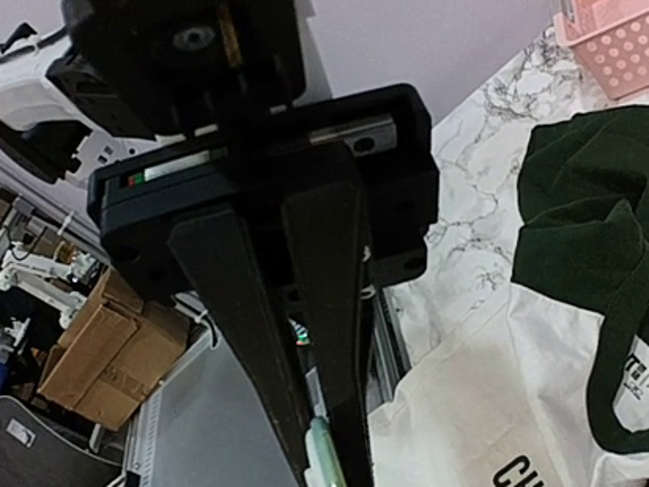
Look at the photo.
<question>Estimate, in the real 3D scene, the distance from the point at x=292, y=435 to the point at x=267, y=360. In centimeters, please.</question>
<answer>It comes to 1.8 centimeters.</answer>
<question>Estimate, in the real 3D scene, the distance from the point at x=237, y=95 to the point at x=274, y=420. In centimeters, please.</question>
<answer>It comes to 7.1 centimeters.</answer>
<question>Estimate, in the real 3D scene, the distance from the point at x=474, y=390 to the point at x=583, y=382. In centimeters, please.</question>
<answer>It comes to 13.0 centimeters.</answer>
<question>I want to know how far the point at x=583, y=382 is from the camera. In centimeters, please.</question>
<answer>27.4 centimeters.</answer>
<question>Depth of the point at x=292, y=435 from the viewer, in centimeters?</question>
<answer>Estimated at 11.5 centimeters.</answer>
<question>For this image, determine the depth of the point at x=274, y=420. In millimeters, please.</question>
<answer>It's about 118 millimeters away.</answer>
